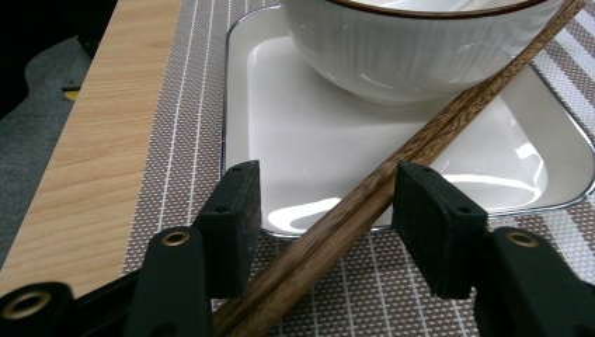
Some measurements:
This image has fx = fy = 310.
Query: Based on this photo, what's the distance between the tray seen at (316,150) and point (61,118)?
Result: 119.5 cm
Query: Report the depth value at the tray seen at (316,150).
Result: 14.7 cm
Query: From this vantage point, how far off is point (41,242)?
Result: 13.1 cm
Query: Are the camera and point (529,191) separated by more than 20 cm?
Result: No
